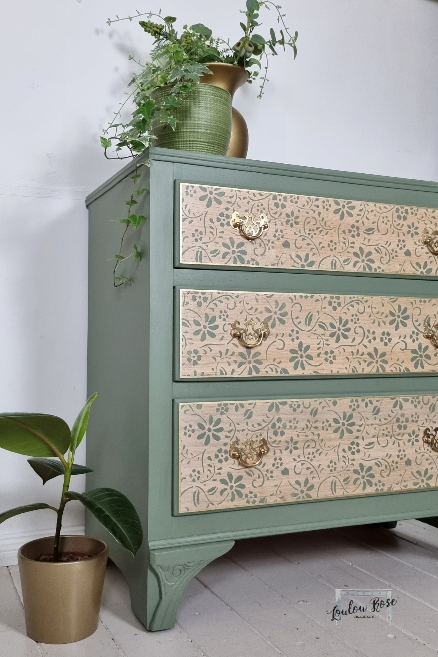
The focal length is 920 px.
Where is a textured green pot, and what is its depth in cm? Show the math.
Pixel: (196, 121)
Edge pixels: (150, 129), (230, 115)
Span in pixels = √((230 - 150)² + (129 - 115)²) = 81 px
Actual span ≈ 13.2 cm
Depth = focal length · actual span / span in pixels = 920 · 13.2 / 81 = 149.9 cm
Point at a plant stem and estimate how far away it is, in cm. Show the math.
Pixel: (128, 223)
Edge pixels: (115, 286), (131, 149)
Span in pixels = √((131 - 115)² + (286 - 149)²) = 138 px
Actual span ≈ 23.0 cm
Depth = focal length · actual span / span in pixels = 920 · 23.0 / 138 = 153.3 cm
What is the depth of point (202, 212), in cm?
143.4
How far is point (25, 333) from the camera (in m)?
1.756
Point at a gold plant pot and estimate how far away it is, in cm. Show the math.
Pixel: (61, 588)
Edge pixels: (54, 642), (69, 536)
Span in pixels = √((69 - 54)² + (642 - 536)²) = 107 px
Actual span ≈ 16.2 cm
Depth = focal length · actual span / span in pixels = 920 · 16.2 / 107 = 139.3 cm
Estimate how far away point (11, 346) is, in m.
1.745
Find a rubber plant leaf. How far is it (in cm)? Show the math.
Pixel: (113, 515)
Edge pixels: (69, 491), (142, 542)
Span in pixels = √((142 - 69)² + (542 - 491)²) = 89 px
Actual span ≈ 13.2 cm
Depth = focal length · actual span / span in pixels = 920 · 13.2 / 89 = 136.4 cm
